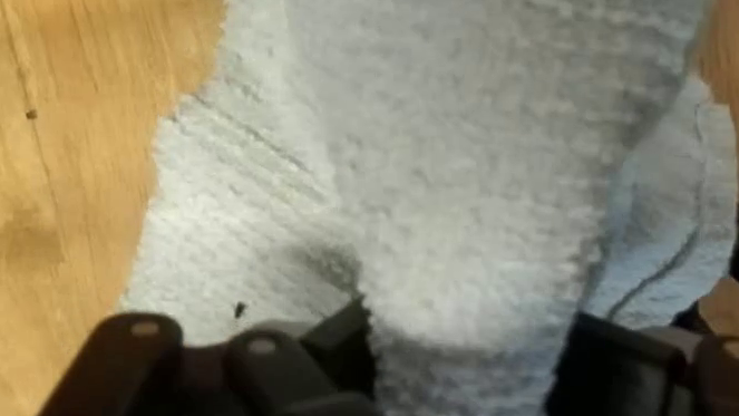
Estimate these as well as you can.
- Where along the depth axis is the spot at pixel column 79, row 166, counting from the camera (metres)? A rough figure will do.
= 0.35
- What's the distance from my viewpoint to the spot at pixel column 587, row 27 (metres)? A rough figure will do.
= 0.13
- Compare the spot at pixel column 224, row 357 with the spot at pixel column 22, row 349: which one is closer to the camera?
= spot at pixel column 224, row 357
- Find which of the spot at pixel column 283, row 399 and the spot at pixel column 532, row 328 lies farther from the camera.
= spot at pixel column 532, row 328
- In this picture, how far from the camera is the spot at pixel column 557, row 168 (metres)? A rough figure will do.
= 0.13
